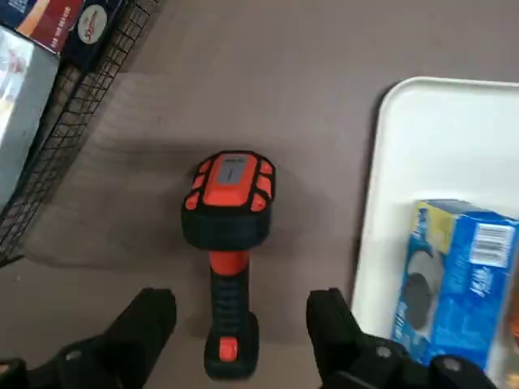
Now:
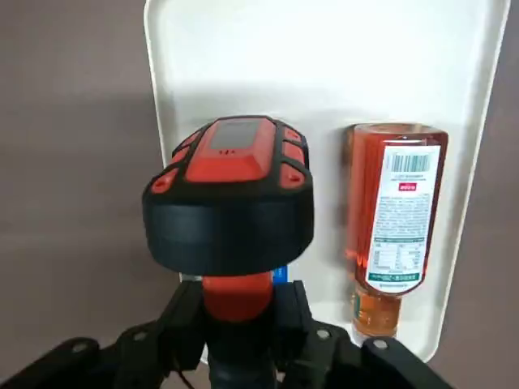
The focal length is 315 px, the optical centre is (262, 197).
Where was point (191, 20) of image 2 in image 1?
[414, 113]
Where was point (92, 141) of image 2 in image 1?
[294, 200]
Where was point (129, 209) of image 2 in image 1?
[309, 266]
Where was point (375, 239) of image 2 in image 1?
out of view
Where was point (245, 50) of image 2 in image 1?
[454, 143]
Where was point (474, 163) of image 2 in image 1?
out of view
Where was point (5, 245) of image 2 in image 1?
[173, 286]
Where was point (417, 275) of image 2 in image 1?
out of view
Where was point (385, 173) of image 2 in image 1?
out of view
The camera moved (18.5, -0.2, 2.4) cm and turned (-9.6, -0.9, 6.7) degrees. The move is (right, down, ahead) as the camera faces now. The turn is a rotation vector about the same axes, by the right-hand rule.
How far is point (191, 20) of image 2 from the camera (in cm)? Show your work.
Same point in image 1: (414, 113)
Lens distortion: small
Corrected for the turn = (414, 113) rotated by (9.6, 0.9, -6.7) degrees = (416, 33)
Disparity in x = 416 - 191 = 225 px
Pixels from centre = 416 - 262 = 154 px
Depth = (focal length * move right - pixels from centre * move ahead) / disparity = (315 * 18.5 - 154 * 2.4) / 225 = (5827.5 - 369.6) / 225 = 5457.9 / 225 = 24.3 cm
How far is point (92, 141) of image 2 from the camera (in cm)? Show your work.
Same point in image 1: (294, 200)
Lens distortion: small
Corrected for the turn = (294, 200) rotated by (9.6, 0.9, -6.7) degrees = (296, 143)
Disparity in x = 296 - 92 = 204 px
Pixels from centre = 296 - 262 = 34 px
Depth = (focal length * move right - pixels from centre * move ahead) / disparity = (315 * 18.5 - 34 * 2.4) / 204 = (5827.5 - 81.6) / 204 = 5745.9 / 204 = 28.2 cm
